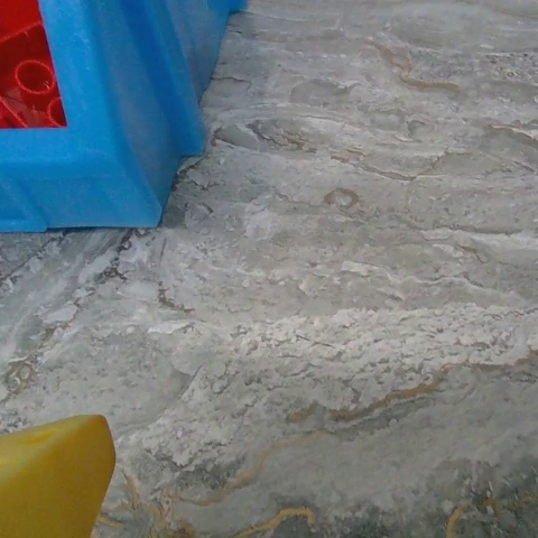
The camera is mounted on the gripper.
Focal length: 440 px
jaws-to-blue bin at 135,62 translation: 3 inches to the left; 3 inches up; 4 inches forward
